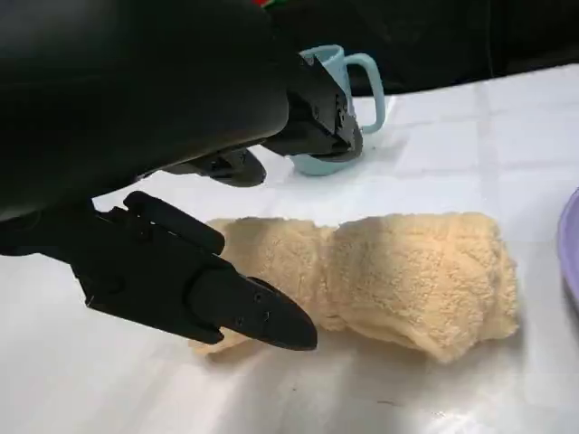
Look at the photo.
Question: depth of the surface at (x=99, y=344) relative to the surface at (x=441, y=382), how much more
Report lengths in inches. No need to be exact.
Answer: Around 4 inches.

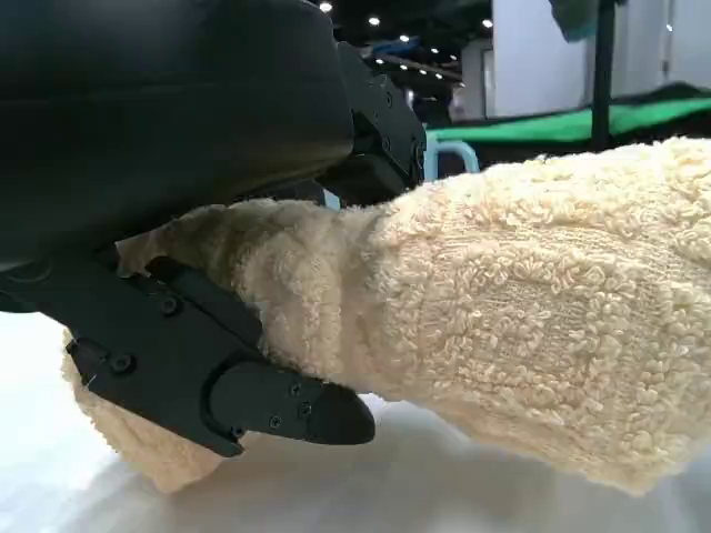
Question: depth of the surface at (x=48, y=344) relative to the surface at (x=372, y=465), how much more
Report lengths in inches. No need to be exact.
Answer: Around 6 inches.

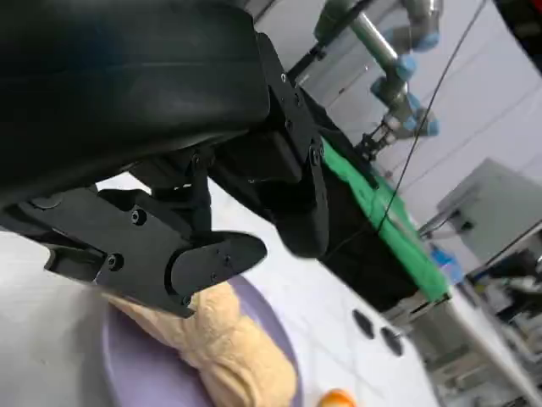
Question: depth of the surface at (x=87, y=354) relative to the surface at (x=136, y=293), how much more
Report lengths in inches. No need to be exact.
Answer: Around 5 inches.

